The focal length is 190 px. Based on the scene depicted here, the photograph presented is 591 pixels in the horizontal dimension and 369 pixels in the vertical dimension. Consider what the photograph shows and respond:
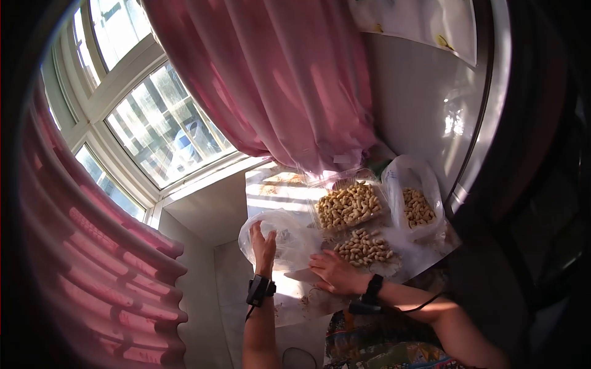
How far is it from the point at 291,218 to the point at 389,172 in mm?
296

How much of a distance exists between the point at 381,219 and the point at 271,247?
12.68 inches

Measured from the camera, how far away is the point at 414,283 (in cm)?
45.0

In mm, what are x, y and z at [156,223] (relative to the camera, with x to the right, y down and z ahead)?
(-807, 231, 757)

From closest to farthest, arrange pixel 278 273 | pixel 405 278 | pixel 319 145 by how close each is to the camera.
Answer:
pixel 405 278 < pixel 278 273 < pixel 319 145

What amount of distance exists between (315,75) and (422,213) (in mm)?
553

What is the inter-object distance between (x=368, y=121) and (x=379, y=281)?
58.2cm

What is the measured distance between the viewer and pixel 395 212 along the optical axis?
0.43 m

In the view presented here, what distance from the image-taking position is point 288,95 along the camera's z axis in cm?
58.7

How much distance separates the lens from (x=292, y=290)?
0.44m

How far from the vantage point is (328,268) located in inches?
15.72

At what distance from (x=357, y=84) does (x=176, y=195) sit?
1.04m

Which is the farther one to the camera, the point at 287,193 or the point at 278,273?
the point at 287,193

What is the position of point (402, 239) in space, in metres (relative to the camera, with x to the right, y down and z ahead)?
(0.268, 0.164, 0.458)

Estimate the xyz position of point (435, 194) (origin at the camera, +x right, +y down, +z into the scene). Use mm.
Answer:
(369, 40, 445)

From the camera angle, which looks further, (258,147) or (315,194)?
(258,147)

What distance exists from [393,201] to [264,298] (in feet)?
1.26

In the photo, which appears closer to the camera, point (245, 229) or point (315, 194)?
point (245, 229)

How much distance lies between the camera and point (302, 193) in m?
0.66

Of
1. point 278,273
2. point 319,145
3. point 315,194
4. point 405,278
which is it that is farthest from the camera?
point 319,145

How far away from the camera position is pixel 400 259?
424 millimetres

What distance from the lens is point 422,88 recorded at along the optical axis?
0.61 m

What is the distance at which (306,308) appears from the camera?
401mm
